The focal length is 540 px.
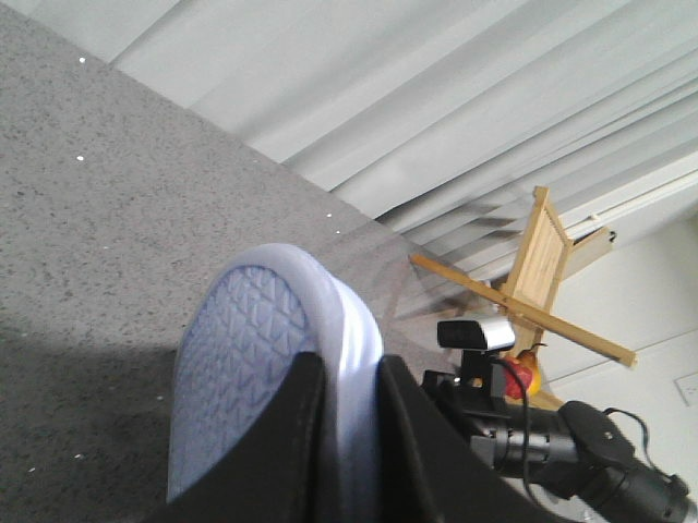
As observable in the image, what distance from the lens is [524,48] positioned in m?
0.652

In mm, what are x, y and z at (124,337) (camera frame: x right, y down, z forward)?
(-145, 63, 349)

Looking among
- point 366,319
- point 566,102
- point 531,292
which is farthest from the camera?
point 531,292

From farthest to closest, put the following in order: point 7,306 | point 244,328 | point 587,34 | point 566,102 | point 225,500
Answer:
point 566,102 > point 587,34 > point 7,306 > point 244,328 > point 225,500

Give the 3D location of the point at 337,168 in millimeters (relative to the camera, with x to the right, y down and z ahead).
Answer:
(-17, -102, 760)

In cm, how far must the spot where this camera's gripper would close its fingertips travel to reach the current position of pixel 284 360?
2.4

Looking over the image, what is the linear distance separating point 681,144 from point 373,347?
1.297 meters

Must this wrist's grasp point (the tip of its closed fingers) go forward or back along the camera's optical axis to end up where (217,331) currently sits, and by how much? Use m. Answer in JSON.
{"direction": "forward", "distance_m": 0.060}

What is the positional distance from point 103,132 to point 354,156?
384mm

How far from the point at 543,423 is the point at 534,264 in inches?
27.89

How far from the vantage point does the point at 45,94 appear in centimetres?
38.3

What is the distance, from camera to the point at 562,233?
127.0cm

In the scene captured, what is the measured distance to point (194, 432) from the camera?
0.175 meters

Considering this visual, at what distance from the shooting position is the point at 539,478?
42.7 centimetres

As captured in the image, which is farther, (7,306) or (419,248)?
(419,248)

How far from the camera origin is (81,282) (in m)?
0.338

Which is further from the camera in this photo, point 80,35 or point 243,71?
point 243,71

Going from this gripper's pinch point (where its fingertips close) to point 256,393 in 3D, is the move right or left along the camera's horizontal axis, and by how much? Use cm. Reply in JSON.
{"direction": "left", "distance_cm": 2.4}

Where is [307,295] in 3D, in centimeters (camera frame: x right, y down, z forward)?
(-1.0, 1.4, 13.0)

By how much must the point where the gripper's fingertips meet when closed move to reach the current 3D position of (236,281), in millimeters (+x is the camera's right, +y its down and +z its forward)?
(-36, -20, 55)

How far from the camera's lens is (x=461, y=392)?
42.6cm

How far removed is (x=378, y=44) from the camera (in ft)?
1.860

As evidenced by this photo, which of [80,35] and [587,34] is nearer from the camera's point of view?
[80,35]

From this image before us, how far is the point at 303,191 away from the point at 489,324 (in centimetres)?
37.0

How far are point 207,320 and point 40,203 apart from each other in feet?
0.702

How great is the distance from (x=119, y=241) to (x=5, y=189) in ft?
0.263

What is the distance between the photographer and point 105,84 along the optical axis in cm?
44.8
